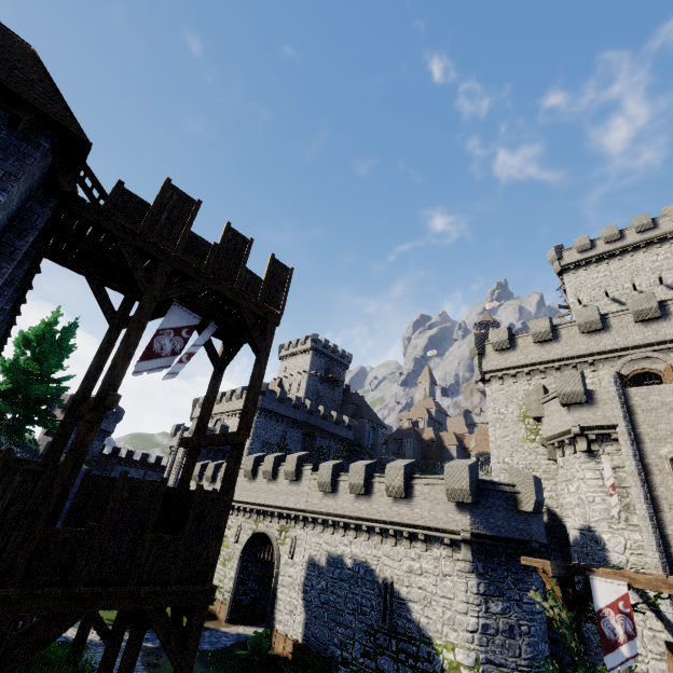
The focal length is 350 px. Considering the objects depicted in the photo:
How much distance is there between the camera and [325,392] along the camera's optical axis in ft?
215

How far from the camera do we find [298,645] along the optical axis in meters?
21.3

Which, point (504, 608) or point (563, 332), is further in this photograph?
point (563, 332)

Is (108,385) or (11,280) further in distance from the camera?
(11,280)

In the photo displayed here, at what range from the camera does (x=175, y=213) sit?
10.3 metres

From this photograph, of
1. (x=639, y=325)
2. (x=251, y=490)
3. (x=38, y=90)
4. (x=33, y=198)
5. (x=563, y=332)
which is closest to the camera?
(x=38, y=90)

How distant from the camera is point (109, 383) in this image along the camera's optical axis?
318 inches

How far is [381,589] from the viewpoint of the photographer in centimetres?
1947

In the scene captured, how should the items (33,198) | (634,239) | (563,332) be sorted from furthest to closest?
1. (634,239)
2. (563,332)
3. (33,198)

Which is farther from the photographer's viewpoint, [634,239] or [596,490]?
[634,239]

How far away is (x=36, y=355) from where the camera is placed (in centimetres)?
2481

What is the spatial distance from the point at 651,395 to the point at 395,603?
17.6 metres

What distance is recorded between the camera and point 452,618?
1661cm

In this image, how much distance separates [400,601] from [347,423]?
40183 mm

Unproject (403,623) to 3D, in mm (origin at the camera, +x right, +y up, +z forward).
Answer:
(3491, -14972, 17958)

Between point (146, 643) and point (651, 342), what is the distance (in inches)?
1421

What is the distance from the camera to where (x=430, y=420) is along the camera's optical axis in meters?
75.1

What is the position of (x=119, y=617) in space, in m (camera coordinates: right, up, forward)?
(-6.79, -8.76, 10.71)

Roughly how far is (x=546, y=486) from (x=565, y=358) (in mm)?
8897

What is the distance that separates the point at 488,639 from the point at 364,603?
691 centimetres

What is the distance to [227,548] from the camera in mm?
30125

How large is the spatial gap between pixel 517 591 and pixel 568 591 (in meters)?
8.42

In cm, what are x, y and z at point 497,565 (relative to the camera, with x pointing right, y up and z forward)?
(797, -1135, 1710)
